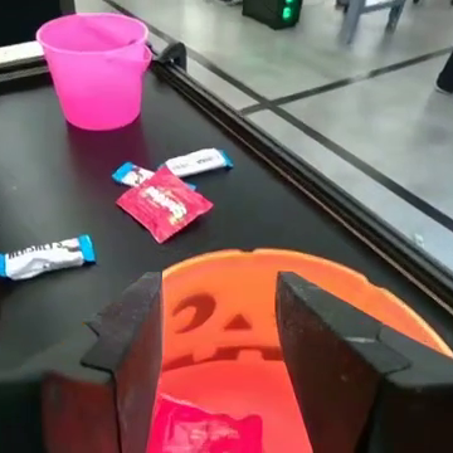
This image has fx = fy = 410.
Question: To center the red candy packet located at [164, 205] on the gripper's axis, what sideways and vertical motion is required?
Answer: Left 30 mm and down 85 mm

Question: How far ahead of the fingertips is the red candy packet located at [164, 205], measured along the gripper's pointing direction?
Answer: 332 mm

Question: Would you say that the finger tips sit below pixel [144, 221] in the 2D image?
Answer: Yes

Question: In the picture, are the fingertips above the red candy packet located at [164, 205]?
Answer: No

